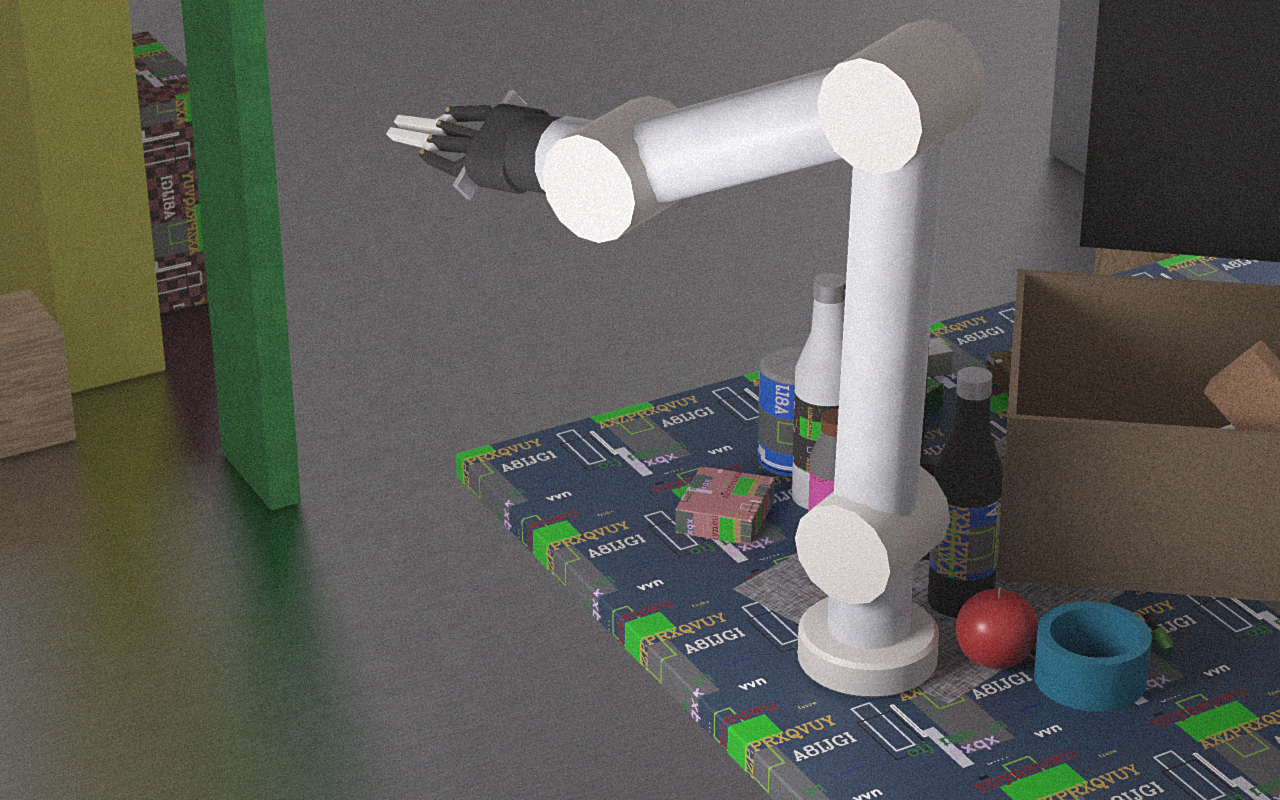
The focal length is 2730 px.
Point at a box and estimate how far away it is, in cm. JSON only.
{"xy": [725, 505], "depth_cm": 255.5}
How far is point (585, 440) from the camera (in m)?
2.72
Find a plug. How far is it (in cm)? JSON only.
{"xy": [1160, 636], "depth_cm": 238.7}
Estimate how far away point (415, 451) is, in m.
4.25
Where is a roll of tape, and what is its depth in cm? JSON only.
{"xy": [1092, 674], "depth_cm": 229.2}
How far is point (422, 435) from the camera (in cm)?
429.6
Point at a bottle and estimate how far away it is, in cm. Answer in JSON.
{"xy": [968, 500], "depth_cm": 237.4}
